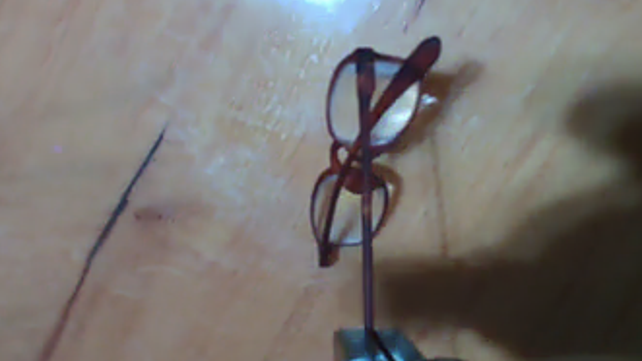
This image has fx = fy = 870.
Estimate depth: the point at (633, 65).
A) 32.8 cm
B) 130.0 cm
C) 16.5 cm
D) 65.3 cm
A)
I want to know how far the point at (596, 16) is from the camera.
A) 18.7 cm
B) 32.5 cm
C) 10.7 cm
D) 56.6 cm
B)
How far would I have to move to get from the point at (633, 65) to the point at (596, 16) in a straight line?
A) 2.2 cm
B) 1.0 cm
A)
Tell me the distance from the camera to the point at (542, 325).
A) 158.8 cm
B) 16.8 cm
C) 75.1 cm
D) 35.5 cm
D)
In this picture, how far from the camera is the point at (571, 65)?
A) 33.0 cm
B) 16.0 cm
A)
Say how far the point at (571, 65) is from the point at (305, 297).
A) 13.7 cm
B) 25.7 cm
A)
